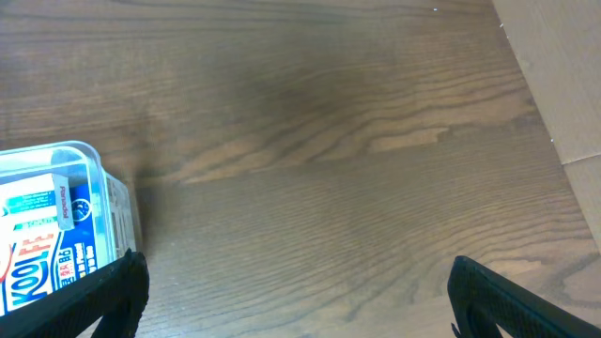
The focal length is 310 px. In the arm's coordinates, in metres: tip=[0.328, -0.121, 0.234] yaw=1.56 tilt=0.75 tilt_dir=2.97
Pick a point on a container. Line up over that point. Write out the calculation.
Container: at (68, 159)
Where the gripper would land: (264, 269)
Error right in the picture ~ -0.173 m
Error up in the picture ~ 0.087 m
Picture right, in the arm's axes = (cos(yaw), sin(yaw)) = (cos(1.56), sin(1.56)) = (0.011, 1.000)
Picture up, in the arm's axes = (-sin(yaw), cos(yaw)) = (-1.000, 0.011)
Move = error right * picture right + error up * picture up = -0.173 * (0.011, 1.000) + 0.087 * (-1.000, 0.011) = (-0.089, -0.172) m
Target = tip + move = (0.328, -0.121) + (-0.089, -0.172) = (0.239, -0.293) m
Distance to move = sqrt((-0.089)**2 + (-0.172)**2) = 0.194 m
Already lined up (within 0.02 m)? 0.194 >= 0.02, so no
